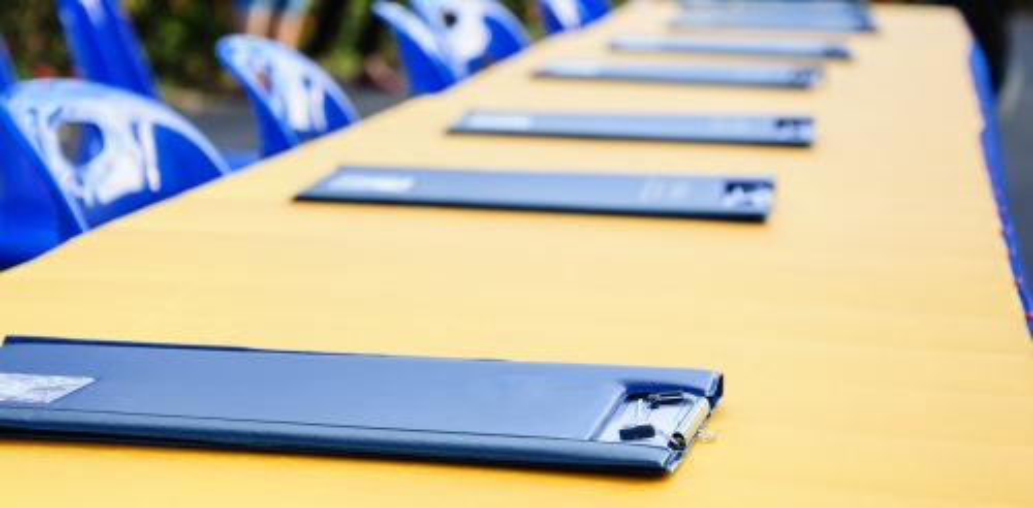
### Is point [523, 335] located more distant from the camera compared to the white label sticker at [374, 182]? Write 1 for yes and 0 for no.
0

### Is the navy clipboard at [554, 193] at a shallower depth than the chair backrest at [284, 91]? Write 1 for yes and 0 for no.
1

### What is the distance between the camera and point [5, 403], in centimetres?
Roughly 113.7 centimetres.

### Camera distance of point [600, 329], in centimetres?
128.9 centimetres, roughly.

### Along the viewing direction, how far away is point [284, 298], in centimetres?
Roughly 133.4 centimetres from the viewpoint.

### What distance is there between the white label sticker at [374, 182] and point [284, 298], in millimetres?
Around 290 millimetres, point to point.

